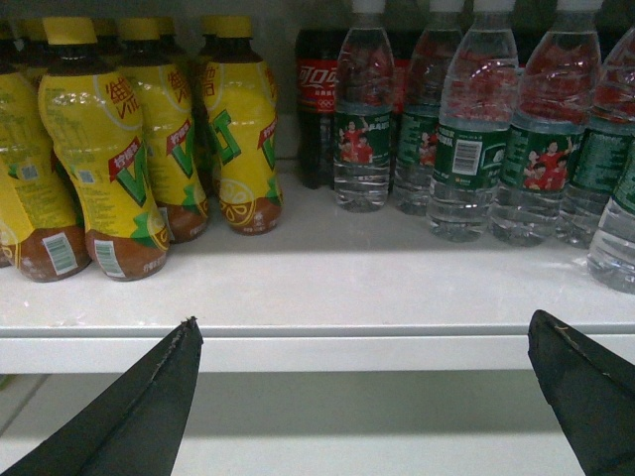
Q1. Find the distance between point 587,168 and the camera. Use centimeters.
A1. Measured from the camera, point 587,168 is 36.5 cm away.

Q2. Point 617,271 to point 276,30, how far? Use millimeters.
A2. The real-world distance between point 617,271 and point 276,30 is approximately 462 mm.

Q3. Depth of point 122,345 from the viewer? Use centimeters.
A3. Point 122,345 sits 29.9 cm from the camera.

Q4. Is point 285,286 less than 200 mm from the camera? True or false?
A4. False

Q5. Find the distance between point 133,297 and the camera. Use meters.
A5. Relative to the camera, point 133,297 sits at a depth of 0.331 m.

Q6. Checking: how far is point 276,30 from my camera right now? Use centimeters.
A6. The range from the camera to point 276,30 is 50.1 cm.

